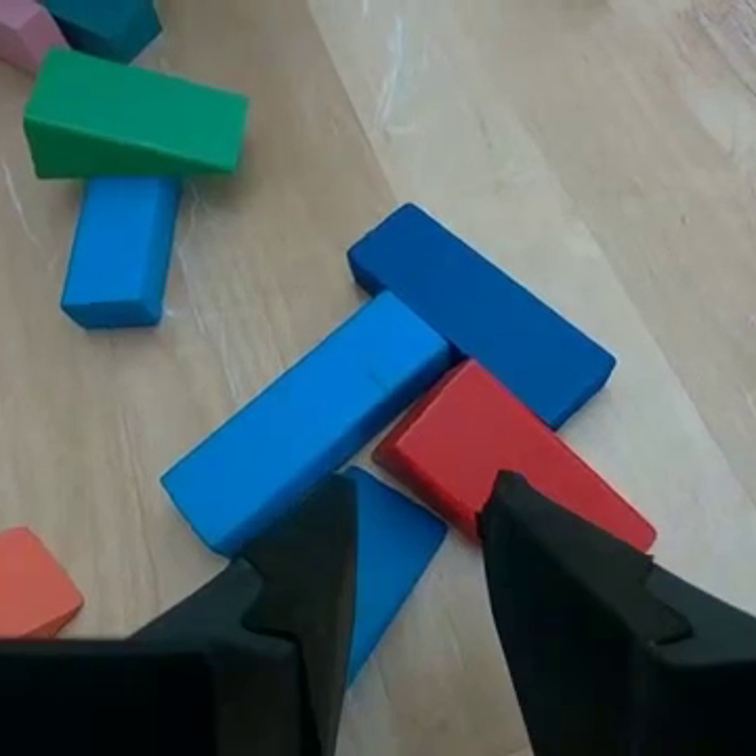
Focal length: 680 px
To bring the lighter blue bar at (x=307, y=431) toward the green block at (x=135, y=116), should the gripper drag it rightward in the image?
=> No.
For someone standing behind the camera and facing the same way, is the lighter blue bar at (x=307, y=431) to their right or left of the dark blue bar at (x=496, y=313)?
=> Left.
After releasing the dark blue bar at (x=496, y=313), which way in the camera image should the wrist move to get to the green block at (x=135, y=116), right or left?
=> Left.
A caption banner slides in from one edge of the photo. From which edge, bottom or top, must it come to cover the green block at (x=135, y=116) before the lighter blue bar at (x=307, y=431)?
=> Top.
